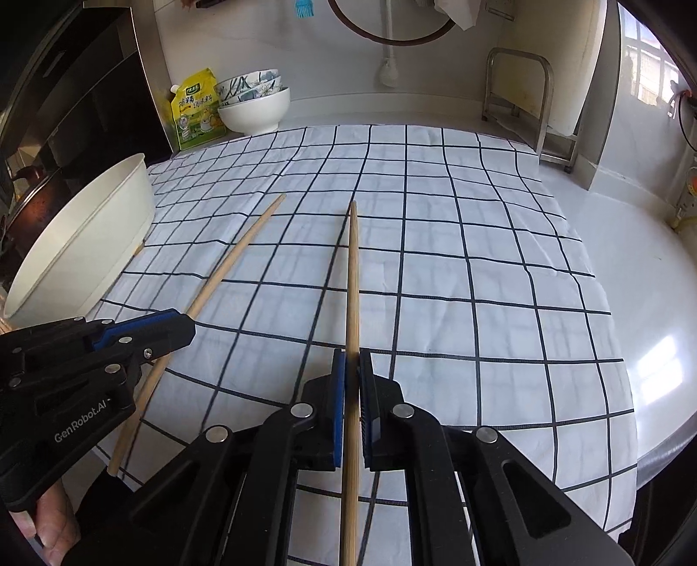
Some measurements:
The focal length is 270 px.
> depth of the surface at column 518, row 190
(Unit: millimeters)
226
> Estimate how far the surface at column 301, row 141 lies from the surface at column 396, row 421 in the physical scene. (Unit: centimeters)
36.1
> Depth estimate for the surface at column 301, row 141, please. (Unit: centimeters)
32.0
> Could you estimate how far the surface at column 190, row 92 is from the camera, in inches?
14.7
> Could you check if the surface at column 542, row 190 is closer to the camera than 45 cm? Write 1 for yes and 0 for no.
1
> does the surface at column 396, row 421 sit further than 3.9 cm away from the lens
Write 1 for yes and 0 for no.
1
